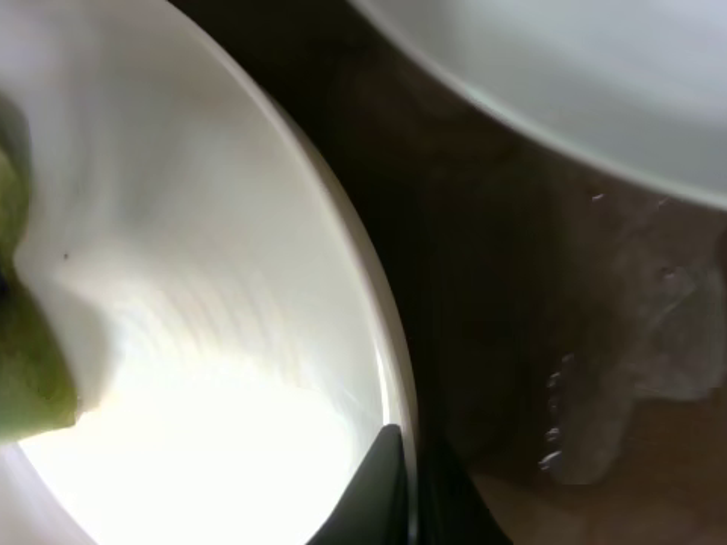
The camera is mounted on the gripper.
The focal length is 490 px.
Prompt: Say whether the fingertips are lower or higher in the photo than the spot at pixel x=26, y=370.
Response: lower

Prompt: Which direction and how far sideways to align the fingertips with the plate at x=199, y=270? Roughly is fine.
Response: left: 5 centimeters

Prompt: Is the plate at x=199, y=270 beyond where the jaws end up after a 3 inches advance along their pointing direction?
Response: no

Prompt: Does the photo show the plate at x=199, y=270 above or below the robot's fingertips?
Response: above

